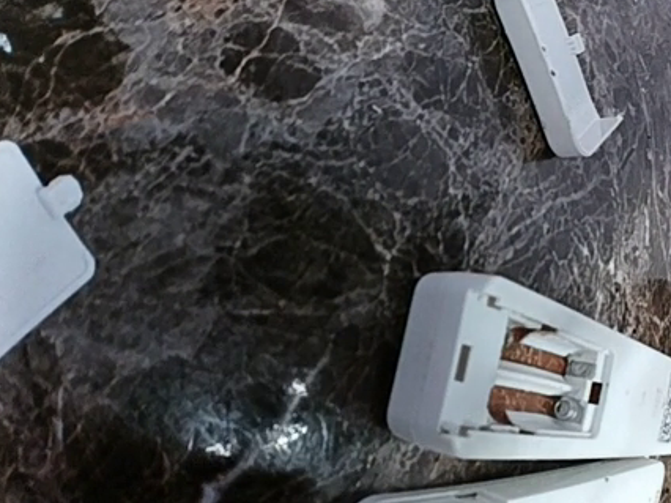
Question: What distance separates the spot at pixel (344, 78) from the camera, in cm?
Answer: The spot at pixel (344, 78) sits about 10.2 cm away.

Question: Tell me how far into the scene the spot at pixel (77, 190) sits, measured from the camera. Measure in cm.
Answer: 7.0 cm from the camera.

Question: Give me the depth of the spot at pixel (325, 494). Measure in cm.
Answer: Estimated at 9.9 cm.

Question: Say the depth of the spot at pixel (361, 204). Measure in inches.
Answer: I'd estimate 4.1 in.

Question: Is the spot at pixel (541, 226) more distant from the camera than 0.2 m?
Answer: No.

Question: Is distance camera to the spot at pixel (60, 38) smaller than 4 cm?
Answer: No.

